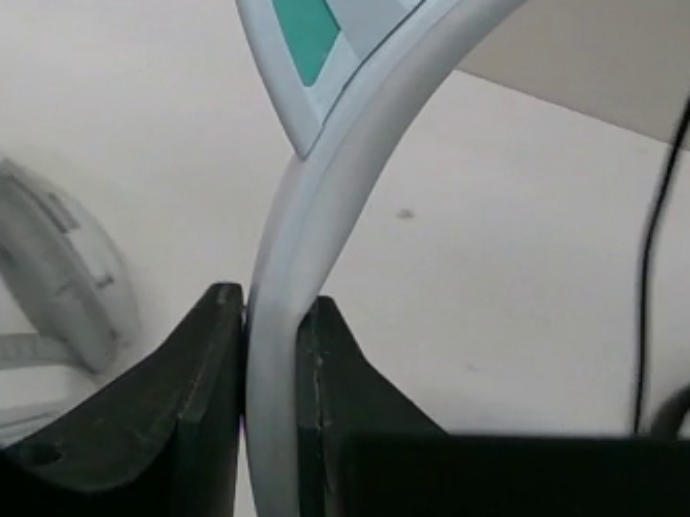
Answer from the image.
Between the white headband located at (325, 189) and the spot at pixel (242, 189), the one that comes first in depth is the white headband located at (325, 189).
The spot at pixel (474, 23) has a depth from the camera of 12.3 cm.
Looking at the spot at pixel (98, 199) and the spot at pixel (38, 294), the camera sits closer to the spot at pixel (38, 294).
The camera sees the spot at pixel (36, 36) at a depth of 55.7 cm.
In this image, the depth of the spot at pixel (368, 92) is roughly 12.6 cm.
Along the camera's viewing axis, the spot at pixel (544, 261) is 61.5 cm out.
